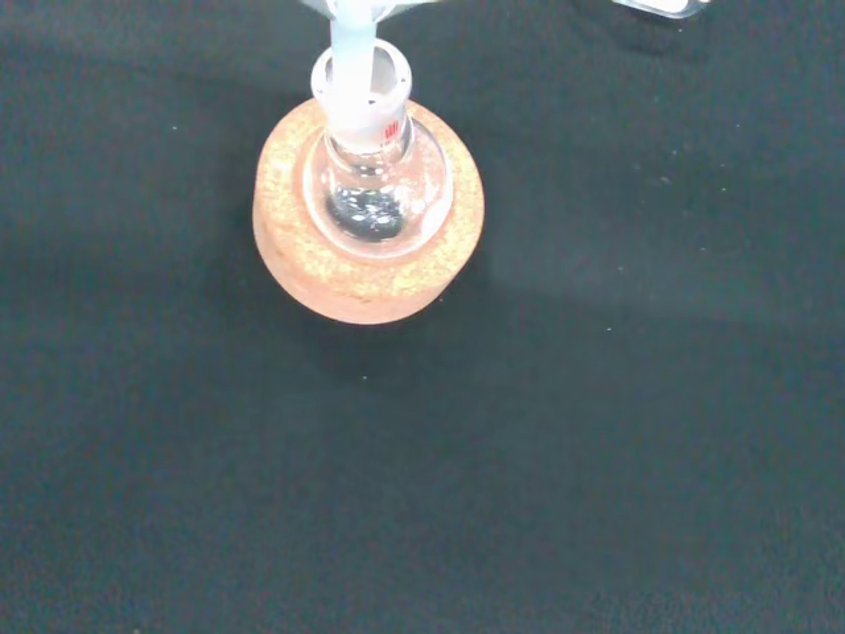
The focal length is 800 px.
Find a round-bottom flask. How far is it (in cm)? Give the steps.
Location: (376, 172)
Edges: (304, 164), (434, 139)
Span in the image = sqrt((434 - 304)**2 + (164 - 139)**2) = 132 px
True span ~ 4.4 cm
Depth = focal length * true span / span in the image = 800 * 4.4 / 132 = 26.7 cm
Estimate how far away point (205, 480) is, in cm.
26.0
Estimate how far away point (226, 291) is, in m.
0.280
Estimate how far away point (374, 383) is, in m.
0.284
